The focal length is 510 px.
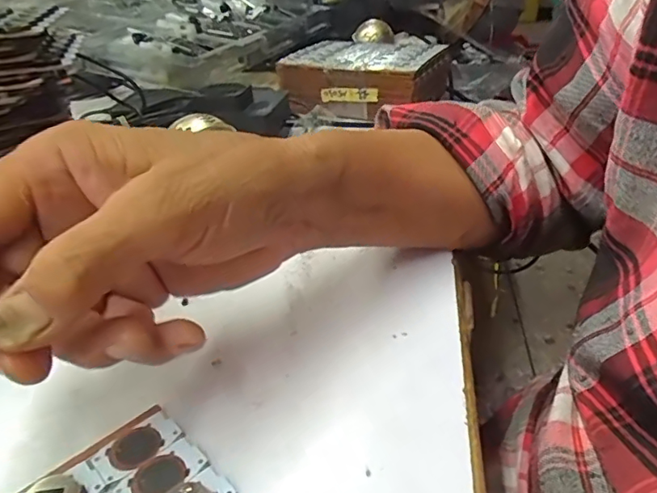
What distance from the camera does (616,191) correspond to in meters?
0.244

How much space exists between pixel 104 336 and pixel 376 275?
0.493 feet

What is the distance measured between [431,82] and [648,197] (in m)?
0.322

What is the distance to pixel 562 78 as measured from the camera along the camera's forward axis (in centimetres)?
28.3

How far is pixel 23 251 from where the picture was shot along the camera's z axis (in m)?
0.185

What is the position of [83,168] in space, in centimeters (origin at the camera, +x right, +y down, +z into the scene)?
(-8.4, -2.7, 17.9)

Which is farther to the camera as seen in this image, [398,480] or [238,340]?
[238,340]

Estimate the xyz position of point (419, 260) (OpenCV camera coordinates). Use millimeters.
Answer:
(53, 8, 296)

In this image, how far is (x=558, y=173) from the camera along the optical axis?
303mm

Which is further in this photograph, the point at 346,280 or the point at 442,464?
the point at 346,280

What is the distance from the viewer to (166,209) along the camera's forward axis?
0.536 feet

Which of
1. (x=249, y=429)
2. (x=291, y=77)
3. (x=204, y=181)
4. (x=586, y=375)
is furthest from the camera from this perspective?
(x=291, y=77)

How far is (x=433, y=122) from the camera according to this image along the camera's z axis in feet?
0.933

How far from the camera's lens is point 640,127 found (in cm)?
21.8

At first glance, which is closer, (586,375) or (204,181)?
(204,181)

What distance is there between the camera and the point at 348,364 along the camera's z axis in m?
0.231

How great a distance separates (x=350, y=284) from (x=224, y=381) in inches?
3.48

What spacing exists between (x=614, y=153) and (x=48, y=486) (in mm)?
270

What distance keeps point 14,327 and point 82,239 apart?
0.034 metres

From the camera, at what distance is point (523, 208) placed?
0.278 metres

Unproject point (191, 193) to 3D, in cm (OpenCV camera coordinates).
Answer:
(-4.5, -1.7, 16.9)

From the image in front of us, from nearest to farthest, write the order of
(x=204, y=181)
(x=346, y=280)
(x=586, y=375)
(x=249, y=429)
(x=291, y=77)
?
1. (x=204, y=181)
2. (x=249, y=429)
3. (x=586, y=375)
4. (x=346, y=280)
5. (x=291, y=77)

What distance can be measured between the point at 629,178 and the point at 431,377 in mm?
132
